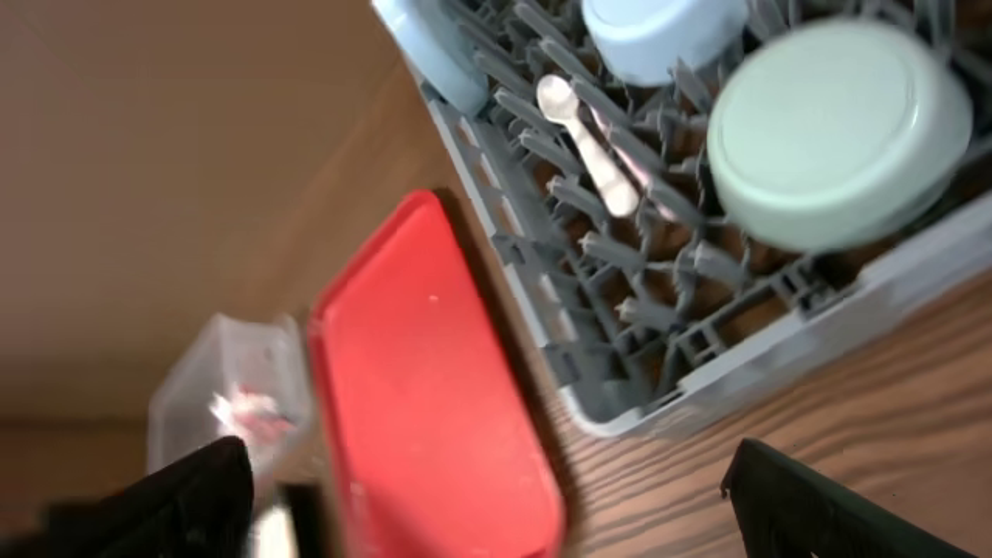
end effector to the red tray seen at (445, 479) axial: 29.7 centimeters.
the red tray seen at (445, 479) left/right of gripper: Left.
